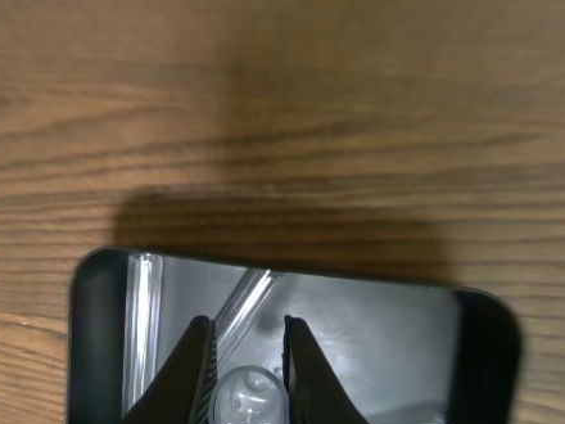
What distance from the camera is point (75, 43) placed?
21.4cm

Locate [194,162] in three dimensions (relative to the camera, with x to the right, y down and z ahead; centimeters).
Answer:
(-4.6, -2.5, 21.4)

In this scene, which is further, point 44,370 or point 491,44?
point 44,370

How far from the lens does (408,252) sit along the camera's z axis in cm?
20.9

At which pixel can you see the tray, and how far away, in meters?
(94, 351), 0.192 meters

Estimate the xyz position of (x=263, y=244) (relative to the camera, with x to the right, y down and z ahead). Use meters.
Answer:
(-0.010, 0.017, 0.213)

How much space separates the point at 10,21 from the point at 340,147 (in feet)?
0.623

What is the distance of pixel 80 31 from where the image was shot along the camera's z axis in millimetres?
214

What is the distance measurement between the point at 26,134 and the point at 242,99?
4.77 inches

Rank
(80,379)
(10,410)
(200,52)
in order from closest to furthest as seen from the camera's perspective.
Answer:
(80,379) → (200,52) → (10,410)

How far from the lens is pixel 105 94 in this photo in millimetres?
215

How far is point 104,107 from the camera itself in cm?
21.5

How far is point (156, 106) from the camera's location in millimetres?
213

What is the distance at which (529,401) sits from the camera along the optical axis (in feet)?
0.686

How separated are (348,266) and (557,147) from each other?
0.110 m

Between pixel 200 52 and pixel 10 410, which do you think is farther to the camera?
pixel 10 410

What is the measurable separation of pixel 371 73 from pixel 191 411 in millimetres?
175

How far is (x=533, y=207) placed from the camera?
203 millimetres
